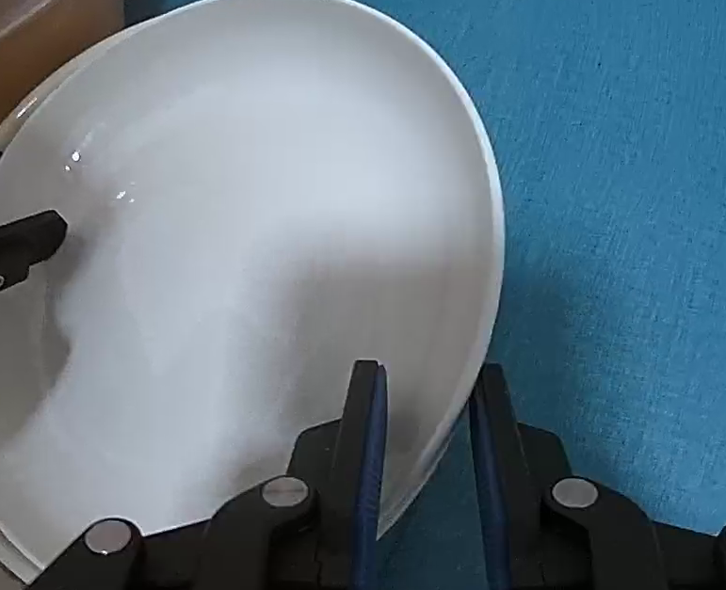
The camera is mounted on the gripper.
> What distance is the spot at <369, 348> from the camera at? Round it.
approx. 15 centimetres
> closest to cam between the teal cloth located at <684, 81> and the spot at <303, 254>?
the spot at <303, 254>
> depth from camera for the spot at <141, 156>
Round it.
approx. 19 centimetres
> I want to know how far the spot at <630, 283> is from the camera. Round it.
approx. 19 centimetres
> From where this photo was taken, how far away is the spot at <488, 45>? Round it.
approx. 23 centimetres
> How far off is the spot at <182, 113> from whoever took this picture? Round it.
approx. 18 centimetres
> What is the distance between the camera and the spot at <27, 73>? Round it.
approx. 21 centimetres
